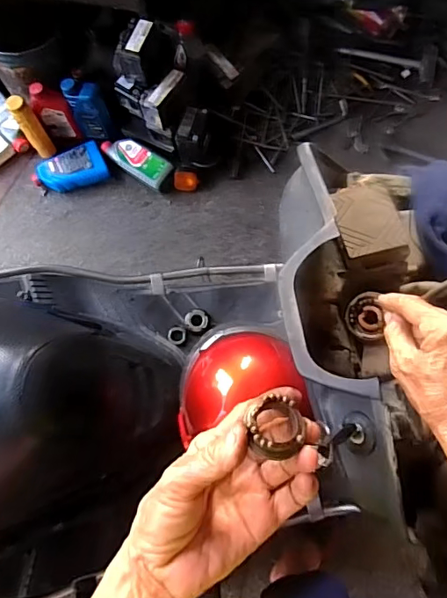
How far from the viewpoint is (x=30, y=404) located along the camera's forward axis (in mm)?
570

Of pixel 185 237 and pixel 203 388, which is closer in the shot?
pixel 203 388

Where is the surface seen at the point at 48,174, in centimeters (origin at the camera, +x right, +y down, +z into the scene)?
(-51.3, -36.7, 140.7)

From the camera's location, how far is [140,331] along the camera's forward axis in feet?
3.22

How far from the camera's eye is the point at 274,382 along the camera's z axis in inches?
32.42

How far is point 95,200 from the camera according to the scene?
1.45 meters

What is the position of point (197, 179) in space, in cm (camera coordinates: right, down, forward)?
(-7.7, -35.2, 140.4)

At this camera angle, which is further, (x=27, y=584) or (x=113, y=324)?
(x=113, y=324)

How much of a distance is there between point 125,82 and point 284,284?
1021 mm

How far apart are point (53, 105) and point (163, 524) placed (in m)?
1.31

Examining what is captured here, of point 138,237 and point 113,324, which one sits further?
point 138,237

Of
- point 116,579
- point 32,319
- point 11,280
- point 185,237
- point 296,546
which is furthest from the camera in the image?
point 185,237

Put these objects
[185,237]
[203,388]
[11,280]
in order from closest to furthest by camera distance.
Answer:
1. [203,388]
2. [11,280]
3. [185,237]

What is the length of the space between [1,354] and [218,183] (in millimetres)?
995

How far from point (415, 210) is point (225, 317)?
0.53m

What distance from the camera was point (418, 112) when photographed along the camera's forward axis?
1478 mm

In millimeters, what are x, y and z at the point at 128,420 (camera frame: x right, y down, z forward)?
(-157, 197, 850)

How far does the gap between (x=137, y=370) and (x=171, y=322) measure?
0.552ft

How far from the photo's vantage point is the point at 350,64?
58.63 inches

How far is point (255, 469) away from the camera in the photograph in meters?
0.35

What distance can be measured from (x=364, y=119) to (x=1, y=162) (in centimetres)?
113.4

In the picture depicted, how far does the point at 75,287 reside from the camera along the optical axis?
0.99 m

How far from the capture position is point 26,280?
0.97m
